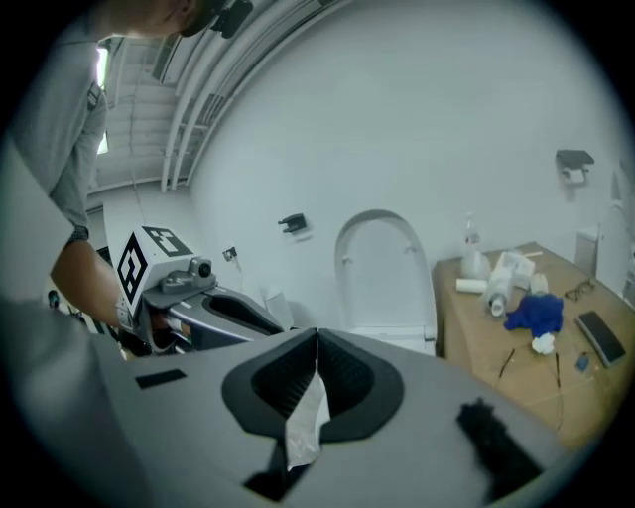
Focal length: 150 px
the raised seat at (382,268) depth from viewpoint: 564 millimeters.
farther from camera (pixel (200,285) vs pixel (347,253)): Pixel (347,253).
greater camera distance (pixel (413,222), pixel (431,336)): Pixel (413,222).
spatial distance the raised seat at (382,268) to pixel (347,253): 156 millimeters.
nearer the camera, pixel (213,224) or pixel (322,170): Pixel (322,170).
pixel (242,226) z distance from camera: 1425 millimeters.
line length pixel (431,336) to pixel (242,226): 1673 millimeters.
